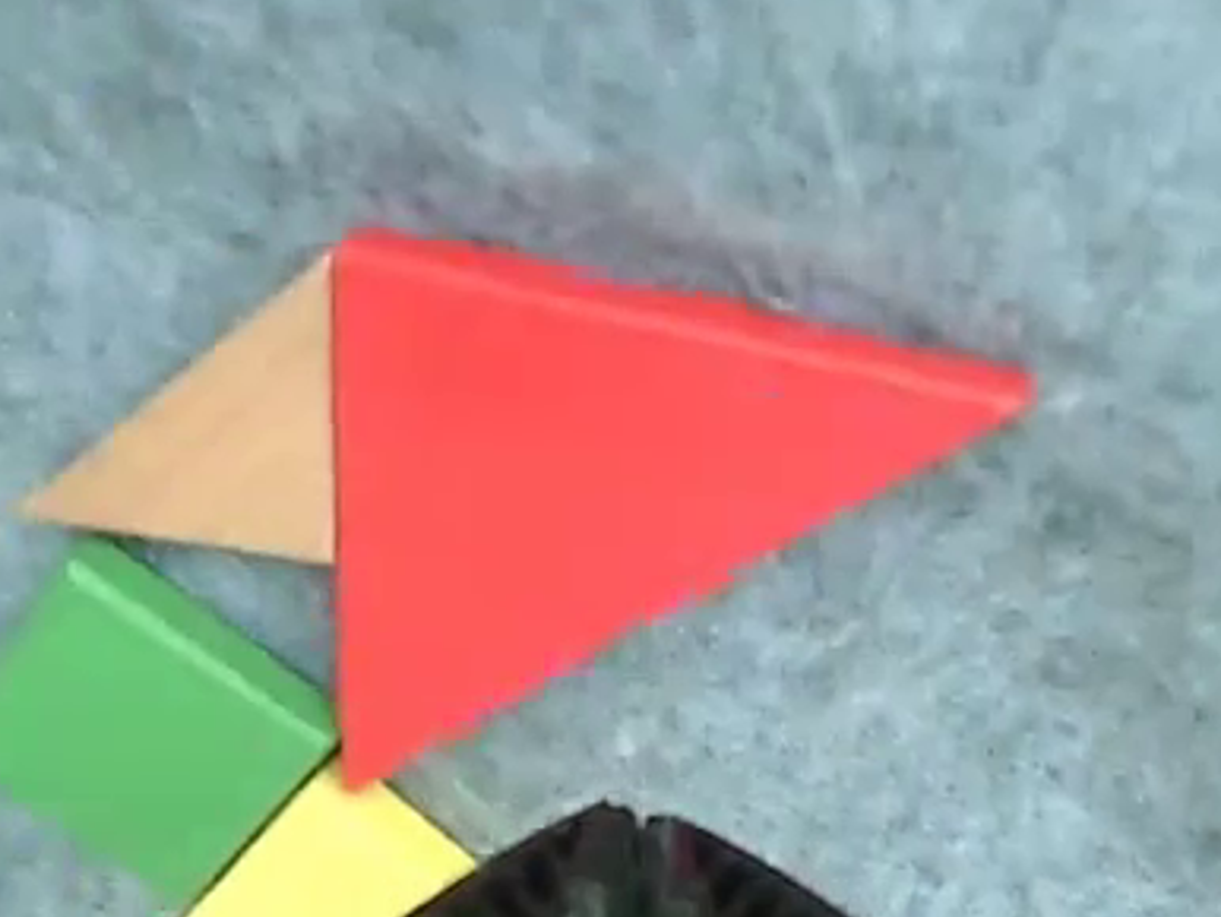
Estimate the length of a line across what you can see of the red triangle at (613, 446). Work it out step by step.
Physical size ≈ 4.2 cm
Opposite edges: (503, 253), (698, 596)
Apparent size = sqrt((698 - 503)^2 + (596 - 253)^2) = 395 px
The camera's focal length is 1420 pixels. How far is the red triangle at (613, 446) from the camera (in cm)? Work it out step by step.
Depth = focal length * physical size / apparent size = 1420 * 4.2 / 395 = 15.1 cm
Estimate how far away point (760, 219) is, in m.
0.14
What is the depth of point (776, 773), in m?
0.18
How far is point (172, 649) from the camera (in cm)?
16.6
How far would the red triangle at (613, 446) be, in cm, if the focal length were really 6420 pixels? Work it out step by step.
Depth = focal length * physical size / apparent size = 6420 * 4.2 / 395 = 68.3 cm
